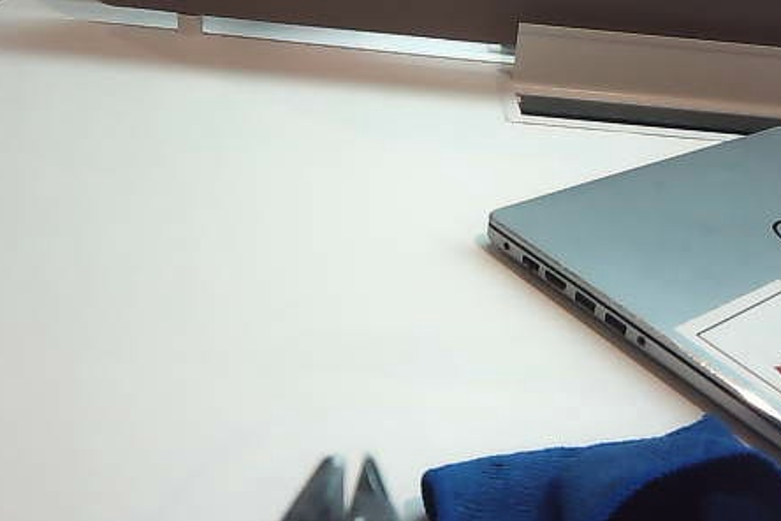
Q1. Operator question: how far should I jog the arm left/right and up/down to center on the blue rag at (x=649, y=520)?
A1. Shift 80 mm to the right and 146 mm down.

